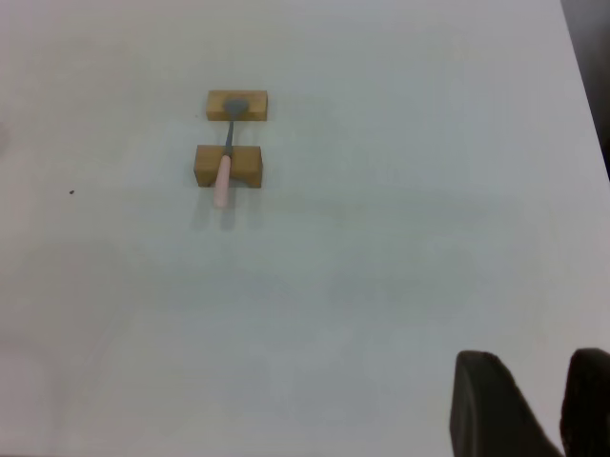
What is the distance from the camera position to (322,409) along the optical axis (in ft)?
1.507

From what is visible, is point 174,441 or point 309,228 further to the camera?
point 309,228

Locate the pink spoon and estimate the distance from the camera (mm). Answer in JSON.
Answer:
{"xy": [225, 161], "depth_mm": 527}

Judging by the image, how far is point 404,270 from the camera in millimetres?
519

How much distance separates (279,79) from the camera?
0.633 metres

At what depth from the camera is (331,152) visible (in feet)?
1.916

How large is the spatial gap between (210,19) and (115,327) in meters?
0.381

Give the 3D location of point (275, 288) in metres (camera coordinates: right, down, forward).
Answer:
(-0.021, 0.048, 0.511)

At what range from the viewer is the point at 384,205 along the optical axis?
1.815 feet

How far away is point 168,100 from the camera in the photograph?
0.618m

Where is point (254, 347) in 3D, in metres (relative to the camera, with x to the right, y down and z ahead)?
(-0.038, 0.095, 0.484)

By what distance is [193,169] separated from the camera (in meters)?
0.542

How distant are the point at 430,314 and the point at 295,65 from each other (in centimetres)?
31.7

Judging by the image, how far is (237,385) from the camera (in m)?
0.469

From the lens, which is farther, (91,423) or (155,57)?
(155,57)

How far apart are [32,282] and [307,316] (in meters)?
0.243

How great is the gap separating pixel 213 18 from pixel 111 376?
0.425 m
